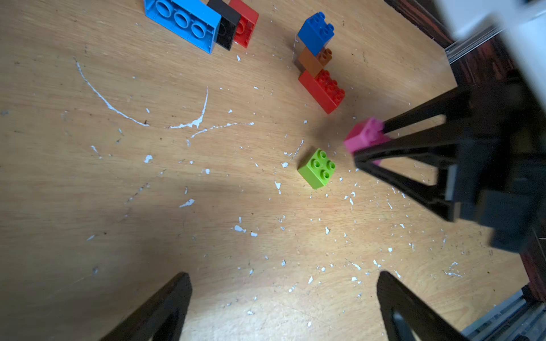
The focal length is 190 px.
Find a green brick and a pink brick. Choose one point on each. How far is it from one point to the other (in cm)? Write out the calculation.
Green brick: pixel (317, 171), depth ≈ 21.5 cm
Pink brick: pixel (366, 135), depth ≈ 15.8 cm
Offset across the image ≈ 4.0 cm
Depth offset = 21.5 − 15.8 = 5.7 cm
Distance = √(offset across the image² + depth offset²) = √(4.0² + 5.7²) = 7.0 cm
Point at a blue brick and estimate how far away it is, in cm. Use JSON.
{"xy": [186, 17], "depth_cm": 18.3}
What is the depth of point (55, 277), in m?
0.12
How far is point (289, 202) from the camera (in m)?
0.21
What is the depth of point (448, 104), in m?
0.15
